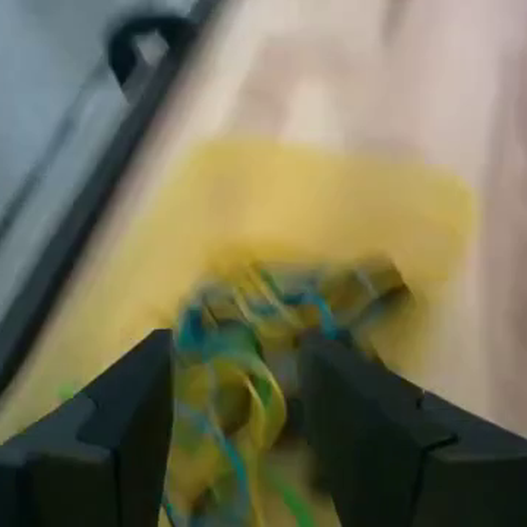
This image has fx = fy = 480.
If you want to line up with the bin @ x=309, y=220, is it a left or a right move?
Right
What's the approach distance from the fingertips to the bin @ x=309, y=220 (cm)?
12.4 cm
